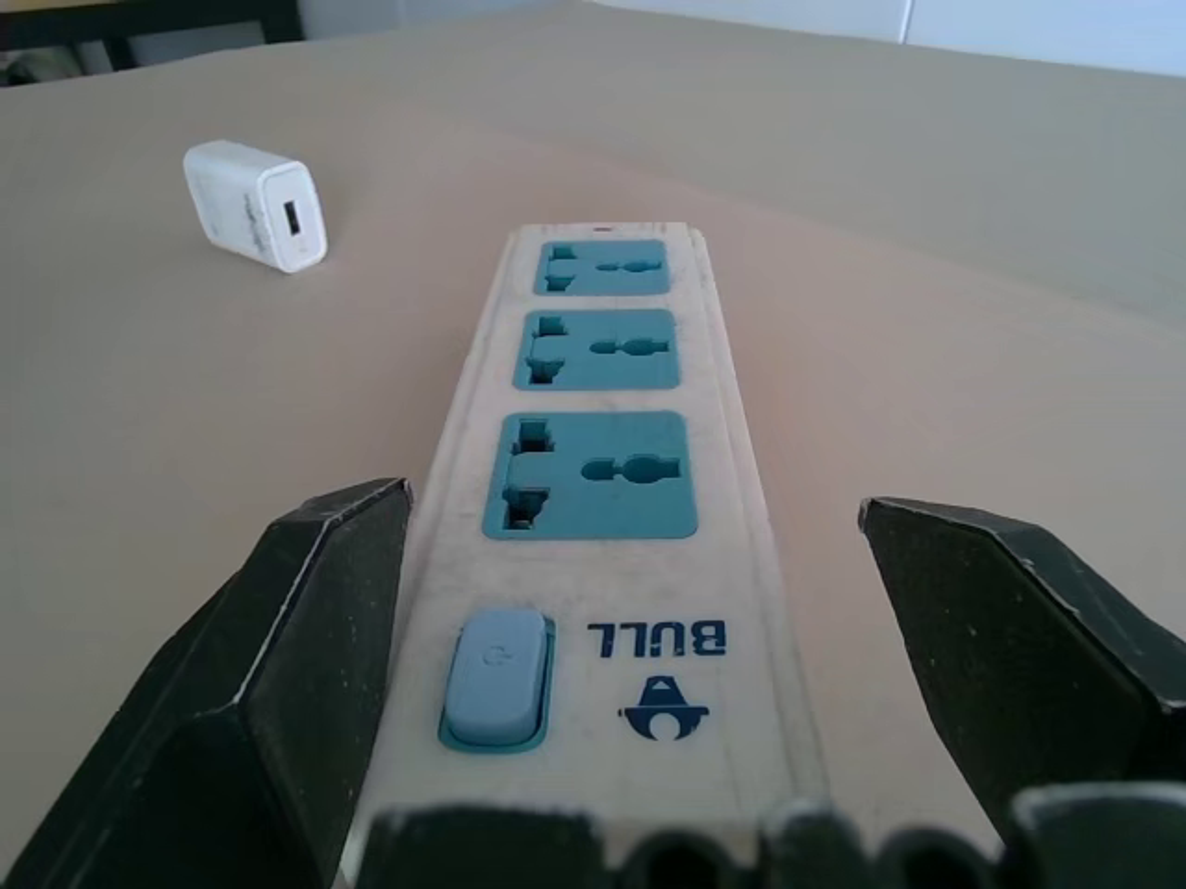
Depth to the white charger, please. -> 267 mm.
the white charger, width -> 55 mm.
